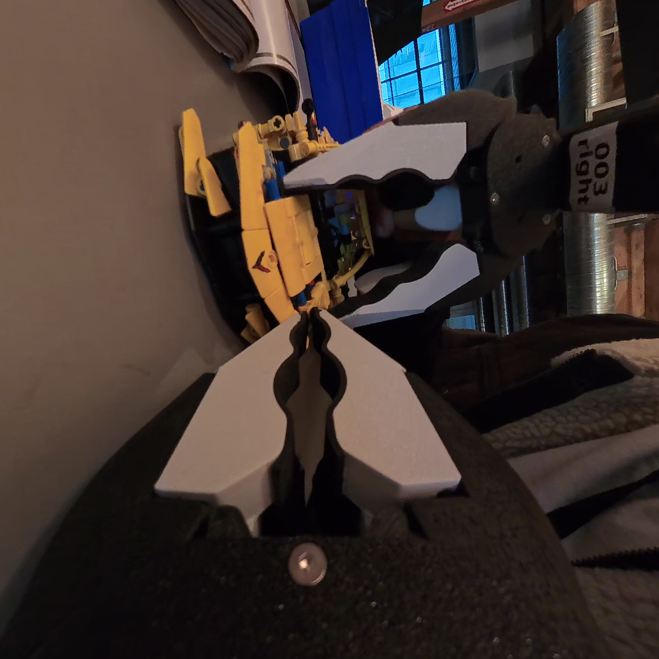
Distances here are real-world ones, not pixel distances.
Query: How much distance lies between pixel column 221, row 457 and pixel column 643, row 375, point to point?
Result: 10.8 in
Query: Which is the far one, pixel column 517, row 457 or pixel column 496, row 108?
Result: Pixel column 517, row 457
Query: whats closer to the camera pixel column 18, row 434 or pixel column 643, row 375
Result: Pixel column 18, row 434
Query: Kindly provide the distance between pixel column 517, row 457 and pixel column 18, row 434.
Result: 10.5 in
Query: Judging by depth only, is pixel column 221, row 457 nearer to the viewer than pixel column 333, row 331?
Result: Yes
